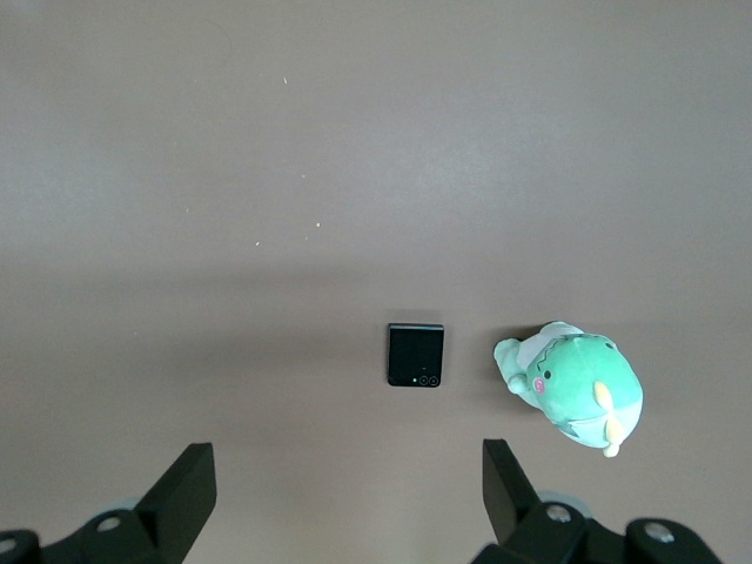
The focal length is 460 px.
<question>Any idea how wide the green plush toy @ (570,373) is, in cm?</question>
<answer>About 9.7 cm.</answer>
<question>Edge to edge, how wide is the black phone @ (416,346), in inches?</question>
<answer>About 2.8 in.</answer>
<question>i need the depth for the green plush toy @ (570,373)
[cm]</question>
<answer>About 43.2 cm.</answer>
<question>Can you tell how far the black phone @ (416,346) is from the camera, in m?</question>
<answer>About 0.590 m.</answer>
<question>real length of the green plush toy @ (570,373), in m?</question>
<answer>About 0.145 m.</answer>
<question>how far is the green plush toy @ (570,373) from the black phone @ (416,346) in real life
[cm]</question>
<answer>About 20.7 cm.</answer>
